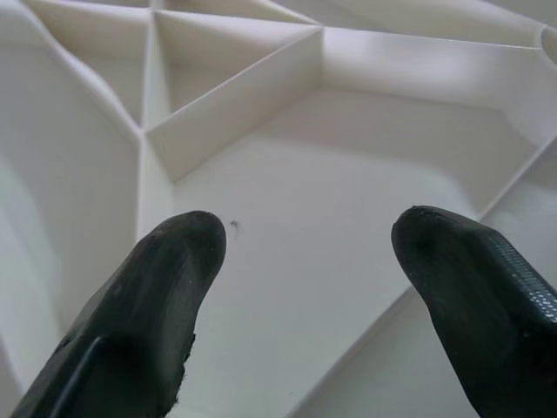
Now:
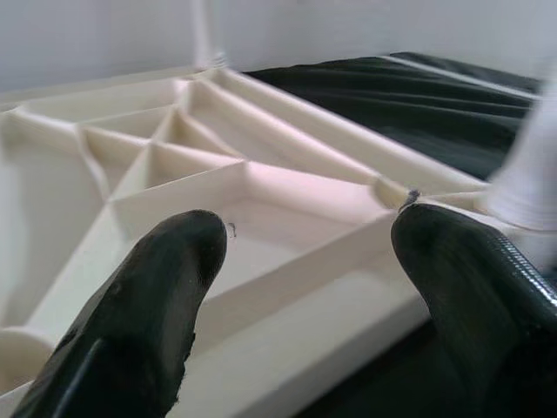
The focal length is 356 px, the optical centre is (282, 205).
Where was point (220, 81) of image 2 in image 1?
out of view
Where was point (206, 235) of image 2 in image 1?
on the gripper
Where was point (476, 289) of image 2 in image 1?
on the gripper
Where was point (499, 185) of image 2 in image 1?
out of view
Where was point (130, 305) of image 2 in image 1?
on the gripper
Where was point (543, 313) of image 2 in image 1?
on the gripper
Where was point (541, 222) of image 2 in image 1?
out of view
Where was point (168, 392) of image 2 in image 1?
on the gripper
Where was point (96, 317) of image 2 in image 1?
on the gripper
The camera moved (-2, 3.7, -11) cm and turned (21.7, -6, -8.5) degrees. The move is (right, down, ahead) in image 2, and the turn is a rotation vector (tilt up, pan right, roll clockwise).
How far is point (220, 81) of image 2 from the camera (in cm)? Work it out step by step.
In image 1: out of view, so can't triangulate
Depth ≈ 48.9 cm
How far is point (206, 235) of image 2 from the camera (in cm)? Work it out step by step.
In image 1: it moves with the camera, so can't triangulate
Depth ≈ 8.7 cm
